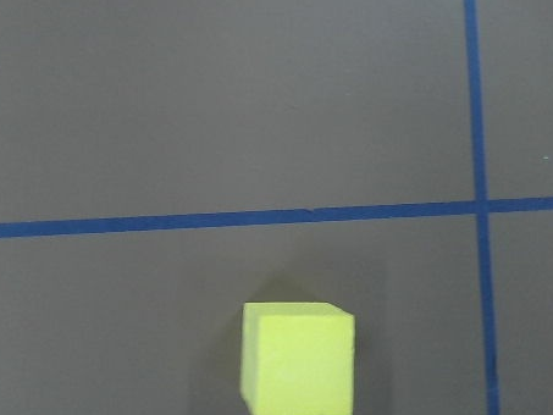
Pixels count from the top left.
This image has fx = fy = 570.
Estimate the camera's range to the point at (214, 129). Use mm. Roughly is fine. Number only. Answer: 400
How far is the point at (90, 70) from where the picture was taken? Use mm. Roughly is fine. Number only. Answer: 384
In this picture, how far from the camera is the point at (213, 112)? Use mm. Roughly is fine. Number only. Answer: 401
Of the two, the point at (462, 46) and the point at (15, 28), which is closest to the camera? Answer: point at (15, 28)
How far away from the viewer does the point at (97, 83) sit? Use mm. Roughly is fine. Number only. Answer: 384
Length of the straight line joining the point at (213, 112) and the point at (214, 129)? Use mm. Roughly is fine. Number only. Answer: 12
